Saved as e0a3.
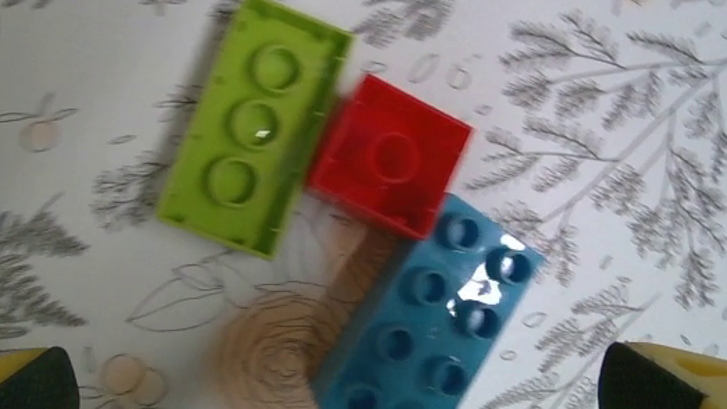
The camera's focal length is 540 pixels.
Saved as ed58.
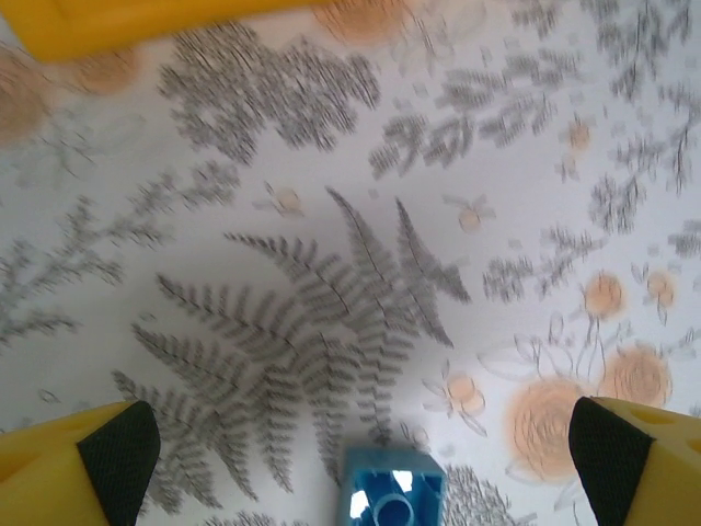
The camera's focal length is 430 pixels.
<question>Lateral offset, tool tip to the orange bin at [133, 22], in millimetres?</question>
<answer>Left by 68 mm</answer>
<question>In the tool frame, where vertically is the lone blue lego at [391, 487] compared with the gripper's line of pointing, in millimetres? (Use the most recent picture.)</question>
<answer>Down by 55 mm</answer>
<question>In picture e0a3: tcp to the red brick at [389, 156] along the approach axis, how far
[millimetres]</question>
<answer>56 mm</answer>
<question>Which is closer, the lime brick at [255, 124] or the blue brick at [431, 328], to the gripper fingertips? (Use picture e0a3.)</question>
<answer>The blue brick</answer>
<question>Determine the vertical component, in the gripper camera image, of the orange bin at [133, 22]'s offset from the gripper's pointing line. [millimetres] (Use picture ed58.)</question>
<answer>Up by 82 mm</answer>
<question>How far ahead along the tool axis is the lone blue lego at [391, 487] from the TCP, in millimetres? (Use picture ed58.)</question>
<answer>24 mm</answer>
